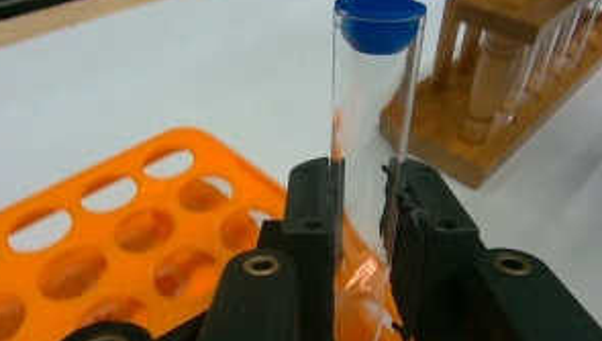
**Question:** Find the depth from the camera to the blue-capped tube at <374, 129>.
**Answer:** ~6.5 centimeters

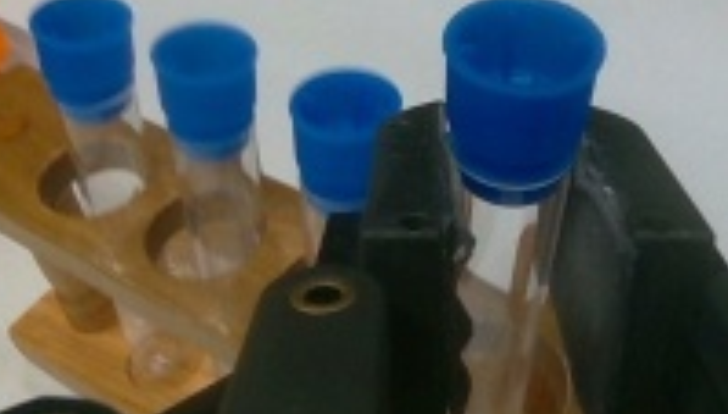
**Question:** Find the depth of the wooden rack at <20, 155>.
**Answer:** ~17.0 centimeters

